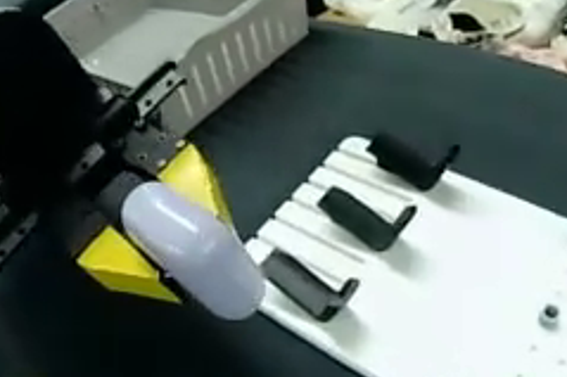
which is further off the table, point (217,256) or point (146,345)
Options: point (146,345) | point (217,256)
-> point (217,256)
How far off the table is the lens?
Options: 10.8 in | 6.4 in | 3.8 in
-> 10.8 in
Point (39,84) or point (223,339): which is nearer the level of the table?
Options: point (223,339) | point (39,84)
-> point (223,339)
